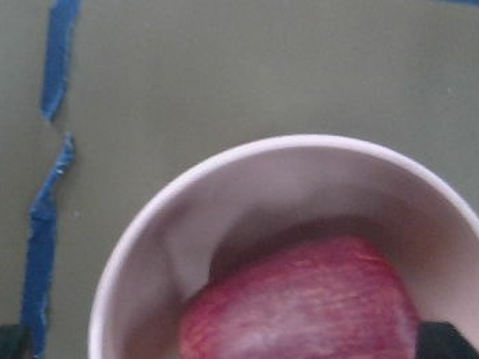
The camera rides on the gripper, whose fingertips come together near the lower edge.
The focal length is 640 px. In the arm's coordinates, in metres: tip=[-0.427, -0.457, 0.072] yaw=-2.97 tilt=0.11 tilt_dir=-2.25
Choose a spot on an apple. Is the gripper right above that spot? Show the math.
Apple: at (298, 339)
Spot straight below the gripper: (211, 318)
Offset right in the picture ≈ 0.024 m
Offset up in the picture ≈ -0.004 m
Picture right, in the arm's axes = (cos(yaw), sin(yaw)) = (cos(-2.97), sin(-2.97)) = (-0.985, -0.171)
Picture up, in the arm's axes = (-sin(yaw), cos(yaw)) = (0.171, -0.985)
Move = offset right · picture right + offset up · picture up = 0.024 · (-0.985, -0.171) + (-0.004) · (0.171, -0.985) = (-0.024, 0.000) m
New position = tip + move = (-0.427, -0.457) + (-0.024, 0.000) = (-0.451, -0.457) m
Length of the move = √((-0.024)² + 0.000²) = 0.024 m
Lined up (within 0.02 m)? 0.024 ≥ 0.02, so no
